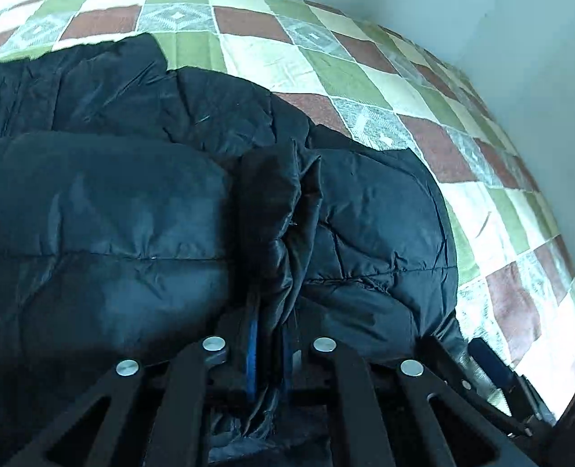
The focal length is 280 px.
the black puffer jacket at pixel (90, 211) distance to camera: 94 mm
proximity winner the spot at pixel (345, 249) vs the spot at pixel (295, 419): the spot at pixel (295, 419)
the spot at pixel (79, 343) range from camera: 75 mm
